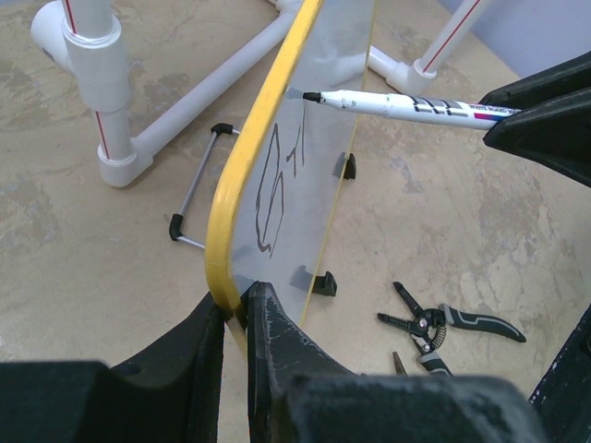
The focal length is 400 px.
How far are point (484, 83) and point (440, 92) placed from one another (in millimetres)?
98

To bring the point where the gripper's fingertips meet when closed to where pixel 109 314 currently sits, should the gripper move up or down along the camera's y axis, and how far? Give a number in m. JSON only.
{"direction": "down", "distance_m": 0.054}

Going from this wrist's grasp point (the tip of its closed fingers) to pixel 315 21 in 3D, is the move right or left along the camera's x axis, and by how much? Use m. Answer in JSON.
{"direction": "right", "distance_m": 0.026}

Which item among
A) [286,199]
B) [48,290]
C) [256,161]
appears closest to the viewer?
[256,161]

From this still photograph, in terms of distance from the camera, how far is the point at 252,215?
0.386ft

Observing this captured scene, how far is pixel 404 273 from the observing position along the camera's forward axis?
445mm

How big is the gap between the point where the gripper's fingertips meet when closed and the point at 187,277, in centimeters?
23.5

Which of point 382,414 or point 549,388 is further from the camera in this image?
point 549,388

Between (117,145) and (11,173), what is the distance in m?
0.125

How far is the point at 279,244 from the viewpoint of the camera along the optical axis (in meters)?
0.164

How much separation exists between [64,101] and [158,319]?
0.840ft

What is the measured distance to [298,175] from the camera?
17.1 cm

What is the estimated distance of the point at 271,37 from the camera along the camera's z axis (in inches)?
20.24

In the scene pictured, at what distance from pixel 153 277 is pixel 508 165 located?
50.1 cm

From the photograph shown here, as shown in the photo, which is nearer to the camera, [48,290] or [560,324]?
[48,290]

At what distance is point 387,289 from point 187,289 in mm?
208

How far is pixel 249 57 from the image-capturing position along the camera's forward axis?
487mm

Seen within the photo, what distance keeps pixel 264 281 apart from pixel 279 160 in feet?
0.149

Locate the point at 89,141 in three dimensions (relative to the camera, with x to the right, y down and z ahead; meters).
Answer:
(-0.213, -0.082, 0.392)

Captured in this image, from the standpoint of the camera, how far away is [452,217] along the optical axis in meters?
0.504

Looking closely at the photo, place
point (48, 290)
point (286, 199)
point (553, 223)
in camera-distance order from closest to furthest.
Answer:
point (286, 199) → point (48, 290) → point (553, 223)

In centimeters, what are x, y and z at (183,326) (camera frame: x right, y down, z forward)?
(-2.8, 2.6, 9.7)

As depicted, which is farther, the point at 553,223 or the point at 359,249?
the point at 553,223

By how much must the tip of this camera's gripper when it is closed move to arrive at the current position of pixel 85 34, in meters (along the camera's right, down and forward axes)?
(-0.100, -0.133, 0.070)

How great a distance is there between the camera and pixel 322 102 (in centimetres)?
16.3

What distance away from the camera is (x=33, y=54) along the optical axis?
41.6 cm

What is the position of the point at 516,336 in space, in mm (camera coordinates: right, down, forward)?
(240, 125, 447)
